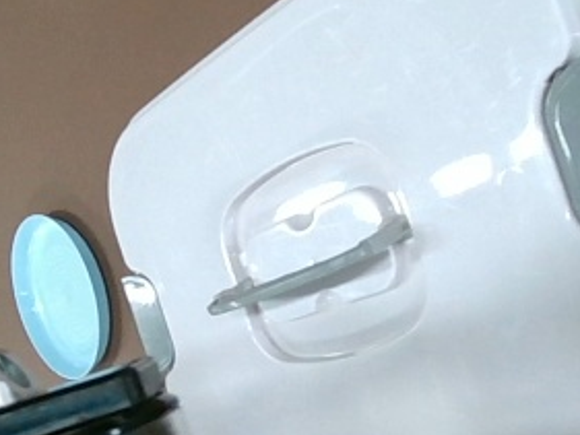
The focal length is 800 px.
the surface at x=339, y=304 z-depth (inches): 15.1
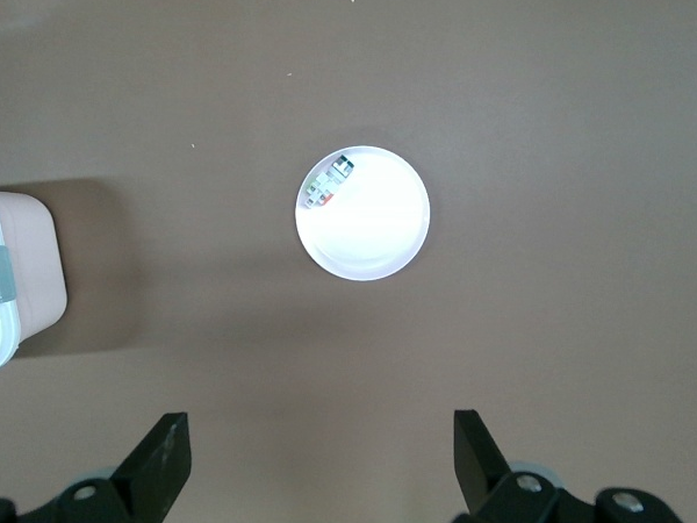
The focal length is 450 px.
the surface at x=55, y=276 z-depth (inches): 25.0
